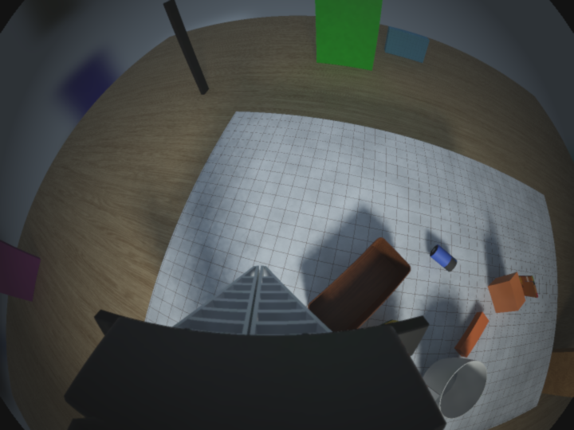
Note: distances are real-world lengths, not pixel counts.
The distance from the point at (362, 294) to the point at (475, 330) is 243 mm.
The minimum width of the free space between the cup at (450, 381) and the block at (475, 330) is 13 mm.
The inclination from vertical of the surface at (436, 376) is 5 deg.
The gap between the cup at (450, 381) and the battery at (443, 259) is 153 mm.
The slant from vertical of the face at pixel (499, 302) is 0 deg.
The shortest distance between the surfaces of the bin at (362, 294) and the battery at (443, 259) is 65 mm.
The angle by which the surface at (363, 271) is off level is 0 deg.
